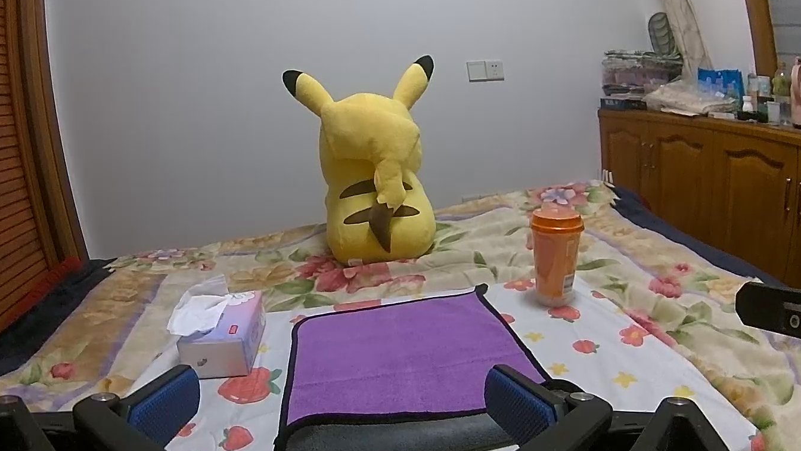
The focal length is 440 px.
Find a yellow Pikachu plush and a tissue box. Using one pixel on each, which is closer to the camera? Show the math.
Yellow Pikachu plush: pixel (369, 145), depth ≈ 85.8 cm
Tissue box: pixel (223, 352), depth ≈ 54.7 cm
Comparison: 54.7 < 85.8
Closer to the camera: tissue box
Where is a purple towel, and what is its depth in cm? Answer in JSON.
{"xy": [415, 360], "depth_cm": 53.9}
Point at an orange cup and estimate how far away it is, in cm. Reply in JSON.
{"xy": [557, 226], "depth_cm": 57.9}
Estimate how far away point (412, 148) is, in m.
0.89
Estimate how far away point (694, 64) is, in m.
1.33
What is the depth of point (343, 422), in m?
0.39
